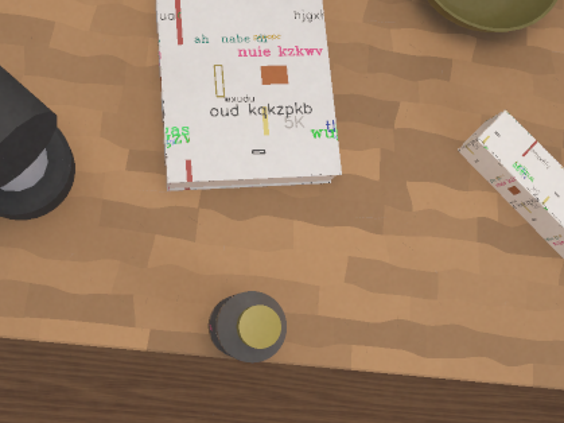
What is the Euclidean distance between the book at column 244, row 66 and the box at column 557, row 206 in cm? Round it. 31 cm
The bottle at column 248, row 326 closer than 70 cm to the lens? Yes
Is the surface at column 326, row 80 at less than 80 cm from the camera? Yes
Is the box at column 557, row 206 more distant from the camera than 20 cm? Yes
